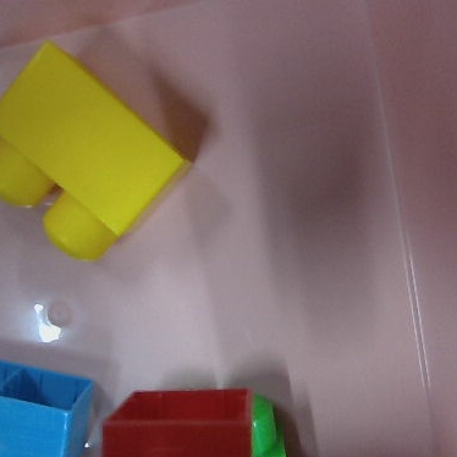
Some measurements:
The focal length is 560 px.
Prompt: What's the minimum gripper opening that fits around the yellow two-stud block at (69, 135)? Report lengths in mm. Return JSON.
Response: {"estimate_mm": 64}

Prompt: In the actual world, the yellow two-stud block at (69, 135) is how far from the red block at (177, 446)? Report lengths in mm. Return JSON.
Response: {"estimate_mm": 130}

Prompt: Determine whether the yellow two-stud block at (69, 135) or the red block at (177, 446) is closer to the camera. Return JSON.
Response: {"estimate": "red block"}

